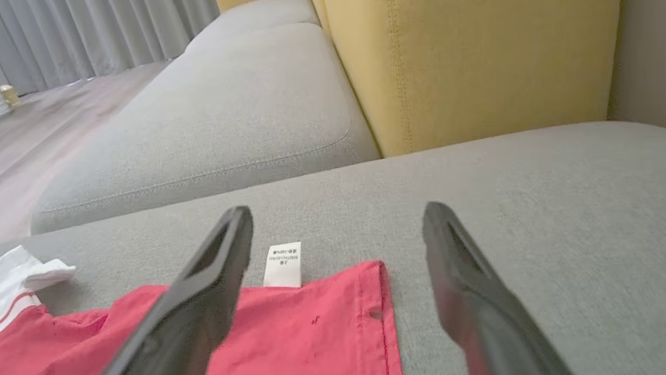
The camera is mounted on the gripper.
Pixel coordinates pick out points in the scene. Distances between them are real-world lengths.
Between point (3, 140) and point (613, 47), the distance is 299.3 cm.
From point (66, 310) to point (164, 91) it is 73.6 cm.
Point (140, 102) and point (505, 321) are 103.3 cm apart.
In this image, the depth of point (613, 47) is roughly 54.5 cm.
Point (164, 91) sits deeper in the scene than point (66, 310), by 64.0 cm.
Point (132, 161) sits 67.4 cm from the camera.
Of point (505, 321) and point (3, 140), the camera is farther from point (3, 140).
